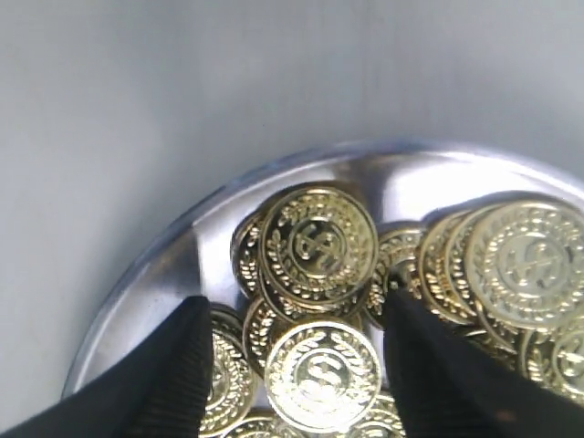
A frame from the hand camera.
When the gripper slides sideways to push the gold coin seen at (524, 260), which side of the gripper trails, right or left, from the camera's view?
left
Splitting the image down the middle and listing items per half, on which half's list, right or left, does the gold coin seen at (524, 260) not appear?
left
